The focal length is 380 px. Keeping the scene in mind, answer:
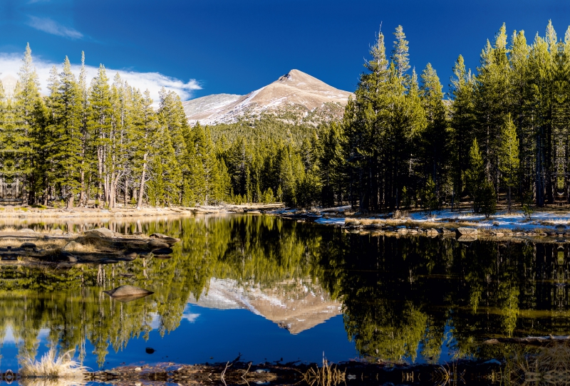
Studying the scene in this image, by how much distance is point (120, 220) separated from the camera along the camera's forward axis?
45.2 meters

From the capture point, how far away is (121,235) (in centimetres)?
2805

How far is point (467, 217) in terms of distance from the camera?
3969 cm

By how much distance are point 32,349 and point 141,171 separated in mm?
54340

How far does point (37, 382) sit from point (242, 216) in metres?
58.6

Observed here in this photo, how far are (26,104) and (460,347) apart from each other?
61162 millimetres

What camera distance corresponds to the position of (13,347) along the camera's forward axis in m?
8.09

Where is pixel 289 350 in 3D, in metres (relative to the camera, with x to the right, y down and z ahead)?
(0.10, 3.55, 8.45)

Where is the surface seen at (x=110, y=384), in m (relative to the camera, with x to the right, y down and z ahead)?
(-2.94, 3.22, 6.30)

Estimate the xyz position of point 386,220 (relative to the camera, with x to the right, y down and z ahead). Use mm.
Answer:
(11725, 3168, 43312)

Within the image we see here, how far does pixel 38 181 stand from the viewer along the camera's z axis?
51.0m

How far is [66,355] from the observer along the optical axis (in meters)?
7.39

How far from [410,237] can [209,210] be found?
53544mm

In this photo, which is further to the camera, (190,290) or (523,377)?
(190,290)

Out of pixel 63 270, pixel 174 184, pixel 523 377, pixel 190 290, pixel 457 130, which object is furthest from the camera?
pixel 174 184

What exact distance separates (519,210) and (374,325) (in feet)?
124

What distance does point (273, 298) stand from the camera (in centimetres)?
1316

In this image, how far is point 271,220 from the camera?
56.9 meters

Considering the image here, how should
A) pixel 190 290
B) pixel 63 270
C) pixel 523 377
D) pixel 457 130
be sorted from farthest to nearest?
pixel 457 130 > pixel 63 270 > pixel 190 290 > pixel 523 377

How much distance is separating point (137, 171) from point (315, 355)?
5501 cm

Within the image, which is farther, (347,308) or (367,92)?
(367,92)

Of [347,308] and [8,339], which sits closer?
[8,339]

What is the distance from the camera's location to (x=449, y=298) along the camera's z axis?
41.1 feet
